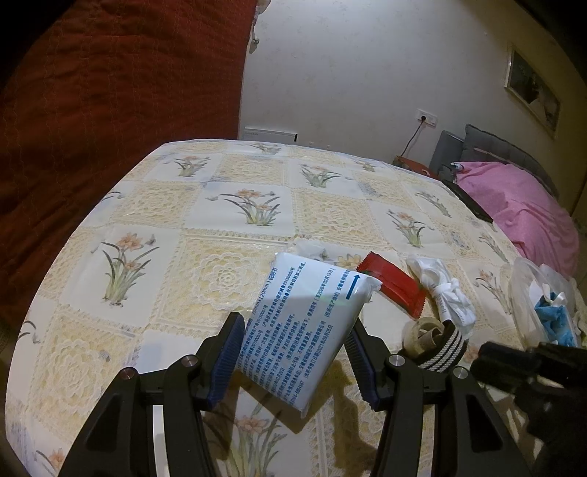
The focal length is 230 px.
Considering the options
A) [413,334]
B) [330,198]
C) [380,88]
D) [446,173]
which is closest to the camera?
[413,334]

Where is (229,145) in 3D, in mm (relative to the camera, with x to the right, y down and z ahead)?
(-122, -211, 370)

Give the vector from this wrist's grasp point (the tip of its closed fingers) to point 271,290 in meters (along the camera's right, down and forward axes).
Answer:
(-0.012, -0.018, -0.013)

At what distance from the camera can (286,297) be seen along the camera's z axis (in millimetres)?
112

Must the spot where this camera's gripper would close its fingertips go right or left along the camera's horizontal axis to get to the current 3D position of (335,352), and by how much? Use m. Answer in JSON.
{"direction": "right", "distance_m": 0.019}

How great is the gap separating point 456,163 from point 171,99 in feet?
5.565

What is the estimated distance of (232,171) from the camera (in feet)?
0.963

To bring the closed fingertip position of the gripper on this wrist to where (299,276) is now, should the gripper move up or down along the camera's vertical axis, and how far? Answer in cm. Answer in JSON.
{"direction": "up", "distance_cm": 2.6}

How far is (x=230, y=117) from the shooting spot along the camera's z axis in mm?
1223

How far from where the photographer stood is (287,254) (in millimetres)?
125

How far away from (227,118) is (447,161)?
63.83 inches

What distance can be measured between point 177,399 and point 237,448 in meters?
0.067

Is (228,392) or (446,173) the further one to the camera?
(446,173)

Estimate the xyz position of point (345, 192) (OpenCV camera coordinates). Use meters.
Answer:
(0.069, -0.091, 0.299)

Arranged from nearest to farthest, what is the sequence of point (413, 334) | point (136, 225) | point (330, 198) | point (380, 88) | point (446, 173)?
point (413, 334) → point (136, 225) → point (330, 198) → point (380, 88) → point (446, 173)

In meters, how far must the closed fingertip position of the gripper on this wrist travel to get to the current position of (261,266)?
0.065

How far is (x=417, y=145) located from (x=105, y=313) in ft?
6.471

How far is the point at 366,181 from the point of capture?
0.343 m

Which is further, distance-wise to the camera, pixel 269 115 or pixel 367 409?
pixel 269 115

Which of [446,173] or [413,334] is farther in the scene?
[446,173]

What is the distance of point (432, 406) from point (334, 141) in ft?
5.730

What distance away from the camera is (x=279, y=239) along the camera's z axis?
208 millimetres

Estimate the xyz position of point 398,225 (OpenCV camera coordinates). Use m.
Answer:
(0.133, -0.043, 0.267)

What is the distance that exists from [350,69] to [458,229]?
60.06 inches

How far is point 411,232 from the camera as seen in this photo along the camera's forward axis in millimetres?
262

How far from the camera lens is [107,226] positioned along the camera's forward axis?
0.180 m

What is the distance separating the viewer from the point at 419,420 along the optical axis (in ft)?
0.153
